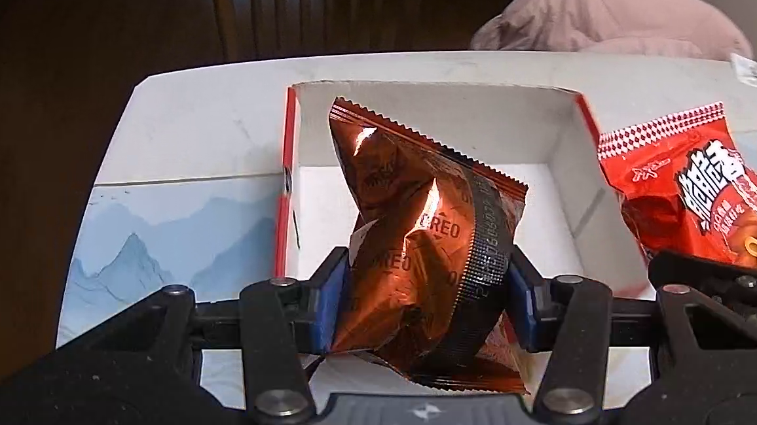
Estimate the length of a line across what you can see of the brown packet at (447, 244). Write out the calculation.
True size ≈ 4.7 cm
Opposite edges: (351, 244), (511, 245)
Size in pixels = √((511 − 351)² + (245 − 244)²) = 160 px
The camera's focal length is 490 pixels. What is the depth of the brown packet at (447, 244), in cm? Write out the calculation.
Distance from the camera = focal length × true size / size in pixels = 490 × 4.7 / 160 = 14.4 cm
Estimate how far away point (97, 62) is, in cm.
164.8
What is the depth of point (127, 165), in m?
0.465
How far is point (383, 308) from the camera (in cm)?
12.2
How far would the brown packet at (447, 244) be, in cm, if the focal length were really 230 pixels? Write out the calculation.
Distance from the camera = focal length × true size / size in pixels = 230 × 4.7 / 160 = 6.8 cm
